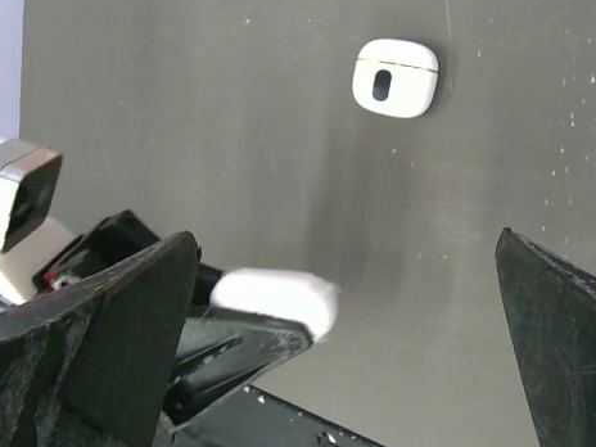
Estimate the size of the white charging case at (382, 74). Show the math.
Actual span ≈ 5.2 cm
Endpoints: (354, 69), (435, 85)
Apparent span = √((435 − 354)² + (85 − 69)²) = 83 px
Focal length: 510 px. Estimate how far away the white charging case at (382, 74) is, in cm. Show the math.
Distance from the camera = focal length × actual span / apparent span = 510 × 5.2 / 83 = 32.0 cm
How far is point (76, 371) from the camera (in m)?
0.084
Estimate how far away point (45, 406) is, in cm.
7.6
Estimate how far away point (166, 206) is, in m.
0.456
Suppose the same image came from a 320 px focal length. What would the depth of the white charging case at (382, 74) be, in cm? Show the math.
Distance from the camera = focal length × actual span / apparent span = 320 × 5.2 / 83 = 20.0 cm
